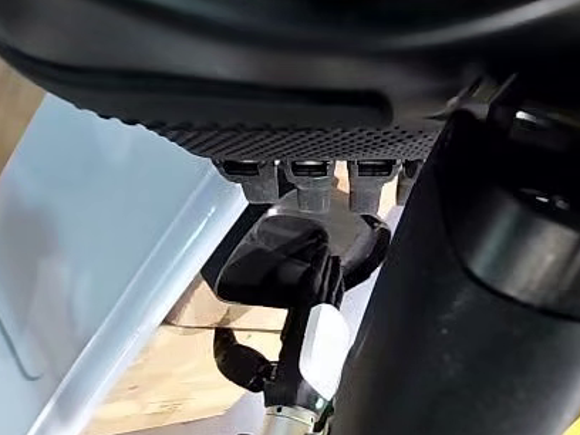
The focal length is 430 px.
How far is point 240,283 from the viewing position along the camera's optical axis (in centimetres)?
41.9

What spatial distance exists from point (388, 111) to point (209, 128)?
0.037 meters

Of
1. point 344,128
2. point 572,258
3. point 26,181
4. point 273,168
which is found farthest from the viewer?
point 26,181

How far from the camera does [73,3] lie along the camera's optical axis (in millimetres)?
55

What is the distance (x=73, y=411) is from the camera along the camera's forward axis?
1.029ft

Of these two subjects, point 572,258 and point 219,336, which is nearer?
point 572,258

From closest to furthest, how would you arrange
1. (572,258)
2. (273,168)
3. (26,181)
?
(572,258) < (273,168) < (26,181)

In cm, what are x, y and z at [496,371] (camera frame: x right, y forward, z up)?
(2.9, 5.6, -2.1)

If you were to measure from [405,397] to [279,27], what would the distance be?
0.179 feet

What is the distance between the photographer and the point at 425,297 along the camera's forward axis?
0.059 meters

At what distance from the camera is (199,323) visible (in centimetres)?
45.5

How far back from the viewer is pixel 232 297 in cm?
42.3

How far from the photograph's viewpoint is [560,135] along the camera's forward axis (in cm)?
5.0

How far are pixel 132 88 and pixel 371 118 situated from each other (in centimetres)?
3.5

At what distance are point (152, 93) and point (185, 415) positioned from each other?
0.599 m

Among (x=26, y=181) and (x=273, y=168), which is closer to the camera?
(x=273, y=168)

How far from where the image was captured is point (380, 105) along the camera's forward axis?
0.207ft

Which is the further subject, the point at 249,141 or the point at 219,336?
the point at 219,336

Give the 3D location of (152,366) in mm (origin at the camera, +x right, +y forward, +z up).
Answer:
(-138, 459, -153)

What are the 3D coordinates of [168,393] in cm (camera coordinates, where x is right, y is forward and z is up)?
(-13.9, 51.7, -20.5)

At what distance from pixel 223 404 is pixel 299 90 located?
643 millimetres

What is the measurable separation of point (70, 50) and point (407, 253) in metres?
0.053

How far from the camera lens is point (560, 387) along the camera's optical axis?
0.178 feet
